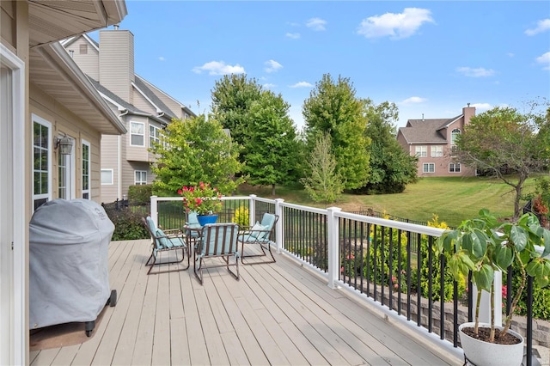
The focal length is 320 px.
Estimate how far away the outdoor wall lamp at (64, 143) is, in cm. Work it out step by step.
Edge pixels: (64, 134), (64, 154)
Actual size ~ 34.0 cm
Size in pixels = 154 - 134 = 20 px
Depth = focal length * actual size / size in pixels = 320 * 34.0 / 20 = 544.0 cm
